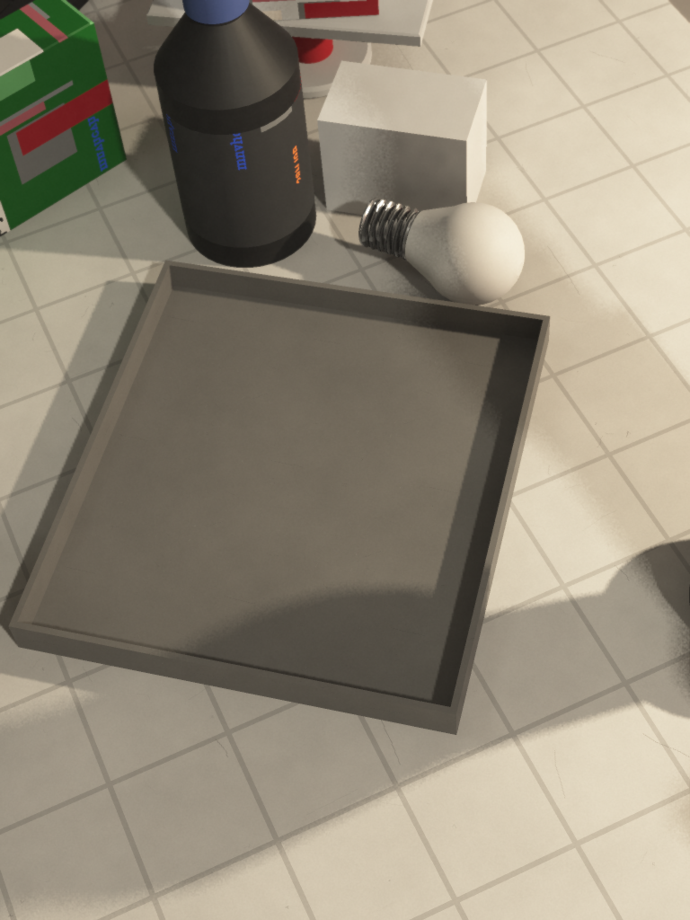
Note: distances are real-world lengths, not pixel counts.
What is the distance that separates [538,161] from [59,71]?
0.826ft

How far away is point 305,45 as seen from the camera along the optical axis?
875 millimetres

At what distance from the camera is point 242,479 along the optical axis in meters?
0.73

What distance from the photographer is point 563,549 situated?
0.70 metres

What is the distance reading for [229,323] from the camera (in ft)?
2.57

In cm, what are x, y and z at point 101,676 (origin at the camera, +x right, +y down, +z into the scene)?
(-10.3, 9.2, 67.5)

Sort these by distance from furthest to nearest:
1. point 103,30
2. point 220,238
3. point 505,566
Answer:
point 103,30
point 220,238
point 505,566

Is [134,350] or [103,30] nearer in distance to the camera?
[134,350]

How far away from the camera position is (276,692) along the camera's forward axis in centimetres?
65.8

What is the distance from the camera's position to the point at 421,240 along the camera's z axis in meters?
0.76

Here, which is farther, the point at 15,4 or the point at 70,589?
the point at 15,4

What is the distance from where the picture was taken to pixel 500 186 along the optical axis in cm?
83.0

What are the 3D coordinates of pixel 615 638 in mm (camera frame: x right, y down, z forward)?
(114, 75, 669)

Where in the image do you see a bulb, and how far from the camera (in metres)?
(450, 246), 0.748 metres

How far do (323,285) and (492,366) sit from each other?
0.301 ft

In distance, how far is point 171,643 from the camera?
67.8 centimetres

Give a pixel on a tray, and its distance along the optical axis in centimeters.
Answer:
(294, 494), 72.0 centimeters

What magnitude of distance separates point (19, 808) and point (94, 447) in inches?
6.73

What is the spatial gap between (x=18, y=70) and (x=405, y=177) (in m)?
0.20
